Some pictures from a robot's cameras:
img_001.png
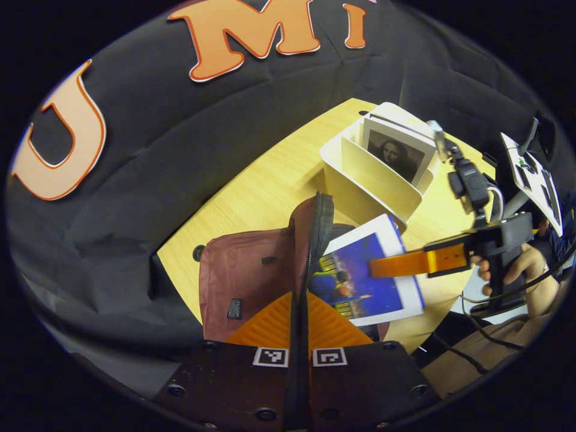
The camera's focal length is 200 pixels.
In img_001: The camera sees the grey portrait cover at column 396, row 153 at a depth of 352 mm.
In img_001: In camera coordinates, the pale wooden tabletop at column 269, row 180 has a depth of 603 mm.
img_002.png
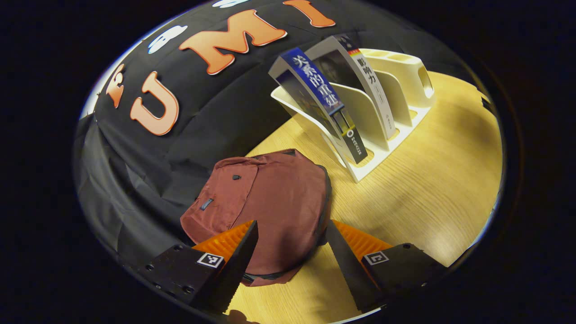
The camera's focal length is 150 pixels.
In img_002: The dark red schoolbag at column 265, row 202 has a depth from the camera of 280 mm.
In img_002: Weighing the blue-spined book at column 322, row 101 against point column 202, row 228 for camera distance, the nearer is the blue-spined book at column 322, row 101.
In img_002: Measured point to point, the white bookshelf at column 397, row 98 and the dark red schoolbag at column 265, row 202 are 364 mm apart.
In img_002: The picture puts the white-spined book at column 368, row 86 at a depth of 181 mm.
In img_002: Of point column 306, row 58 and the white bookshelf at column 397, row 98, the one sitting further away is the white bookshelf at column 397, row 98.
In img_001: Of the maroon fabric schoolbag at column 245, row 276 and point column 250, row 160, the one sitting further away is point column 250, row 160.
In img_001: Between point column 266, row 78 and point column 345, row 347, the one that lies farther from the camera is point column 266, row 78.
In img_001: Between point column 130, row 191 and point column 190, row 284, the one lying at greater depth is point column 190, row 284.
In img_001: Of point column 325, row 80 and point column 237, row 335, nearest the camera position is point column 237, row 335.
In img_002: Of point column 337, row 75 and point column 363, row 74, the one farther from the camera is point column 337, row 75.
